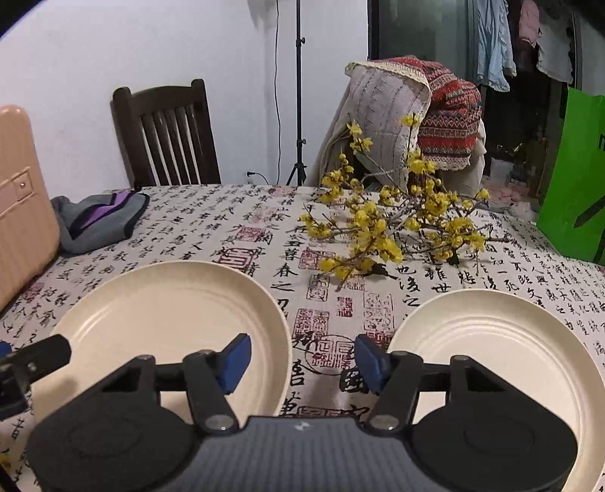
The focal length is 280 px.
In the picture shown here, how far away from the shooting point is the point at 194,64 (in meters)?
0.74

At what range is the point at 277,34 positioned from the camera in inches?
44.35

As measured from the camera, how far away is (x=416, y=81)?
621mm

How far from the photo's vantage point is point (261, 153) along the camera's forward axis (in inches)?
61.40

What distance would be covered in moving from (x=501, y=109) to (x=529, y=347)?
3.56 m

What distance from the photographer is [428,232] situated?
0.33 metres

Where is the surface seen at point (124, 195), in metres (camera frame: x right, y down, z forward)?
(-0.324, -0.140, 0.420)

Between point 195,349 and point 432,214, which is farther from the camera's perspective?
point 432,214

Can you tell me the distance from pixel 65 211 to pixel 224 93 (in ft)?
3.22

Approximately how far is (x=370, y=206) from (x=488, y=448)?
0.22 metres

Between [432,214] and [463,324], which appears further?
[432,214]

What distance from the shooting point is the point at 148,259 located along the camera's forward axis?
0.952 feet

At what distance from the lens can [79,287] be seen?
24.6 cm

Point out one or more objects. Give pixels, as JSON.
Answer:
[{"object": "green bag", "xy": [575, 189]}]

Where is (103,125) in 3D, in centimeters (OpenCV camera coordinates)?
(-47.3, -34.6, 46.5)

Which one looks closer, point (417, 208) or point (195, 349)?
point (195, 349)

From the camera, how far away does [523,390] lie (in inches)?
5.93

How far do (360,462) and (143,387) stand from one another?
0.06 metres
